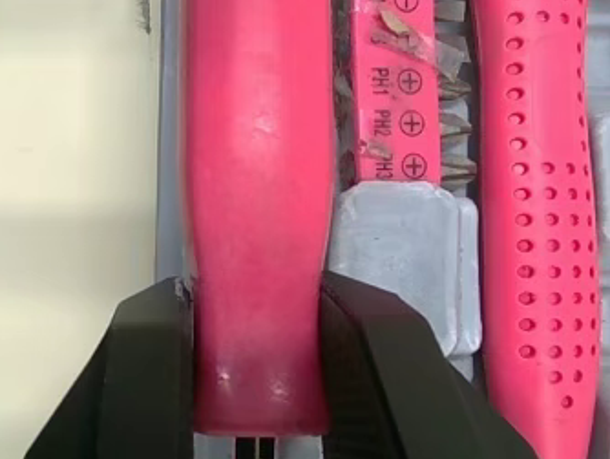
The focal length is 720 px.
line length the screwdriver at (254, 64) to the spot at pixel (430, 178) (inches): 2
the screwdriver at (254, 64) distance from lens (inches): 4
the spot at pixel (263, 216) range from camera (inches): 3
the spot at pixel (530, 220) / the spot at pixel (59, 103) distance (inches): 4
